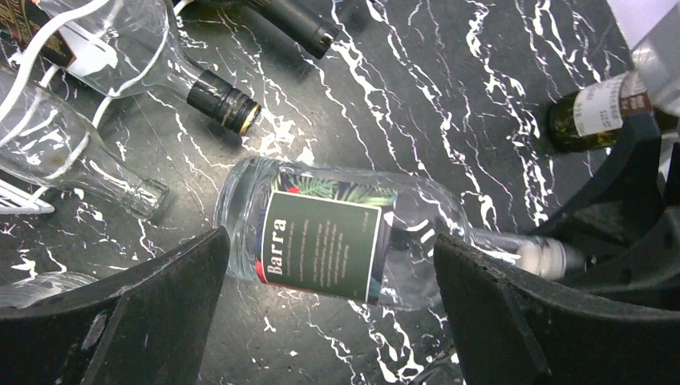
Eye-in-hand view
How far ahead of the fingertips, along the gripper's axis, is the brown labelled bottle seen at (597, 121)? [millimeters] 211 millimeters.
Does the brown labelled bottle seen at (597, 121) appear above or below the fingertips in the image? Above.
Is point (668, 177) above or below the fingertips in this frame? Above.
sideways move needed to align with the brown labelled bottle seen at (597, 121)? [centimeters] Right: 28.2 centimeters.
